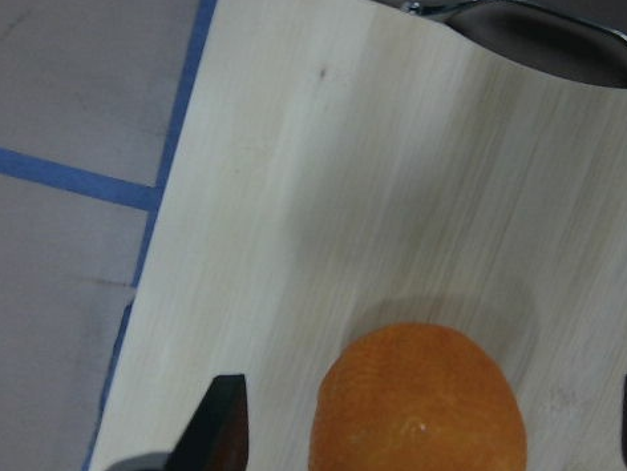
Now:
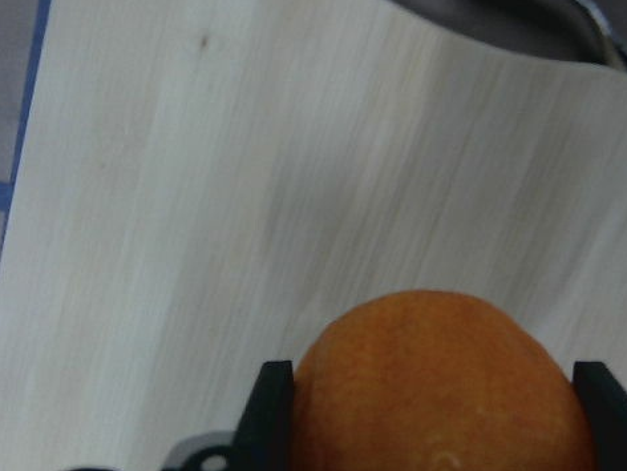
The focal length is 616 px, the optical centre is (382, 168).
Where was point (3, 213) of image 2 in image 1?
[147, 212]
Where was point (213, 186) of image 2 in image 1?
[325, 190]
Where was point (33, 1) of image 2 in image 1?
[188, 44]
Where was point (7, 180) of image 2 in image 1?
[152, 184]
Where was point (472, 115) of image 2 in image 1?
[537, 131]
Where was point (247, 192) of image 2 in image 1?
[353, 195]
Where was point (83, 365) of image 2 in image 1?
[211, 342]
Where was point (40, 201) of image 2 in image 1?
[187, 202]
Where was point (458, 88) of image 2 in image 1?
[526, 109]
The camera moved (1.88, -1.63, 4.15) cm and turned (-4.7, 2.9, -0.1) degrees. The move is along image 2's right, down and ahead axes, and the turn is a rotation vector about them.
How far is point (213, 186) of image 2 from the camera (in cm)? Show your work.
Match in image 1: (325, 190)
Lens distortion: small
Corrected for the turn = (325, 190) rotated by (4.7, -2.9, 0.1) degrees = (293, 139)
Shift in x = 293 - 213 = 80 px
Pixels from centre = 293 - 382 = -89 px
Depth = (focal length · move right - pixels from centre · move ahead) / shift = (616 · 1.88 - (-89) · 4.15) / 80 = (1158.08 - (-369.35)) / 80 = 1527.43 / 80 = 19.1 cm
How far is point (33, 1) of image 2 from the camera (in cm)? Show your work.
Match in image 1: (188, 44)
Lens distortion: small
Corrected for the turn = (188, 44) rotated by (4.7, -2.9, 0.1) degrees = (149, -13)
Shift in x = 149 - 33 = 116 px
Pixels from centre = 149 - 382 = -233 px
Depth = (focal length · move right - pixels from centre · move ahead) / shift = (616 · 1.88 - (-233) · 4.15) / 116 = (1158.08 - (-966.95)) / 116 = 2125.03 / 116 = 18.3 cm
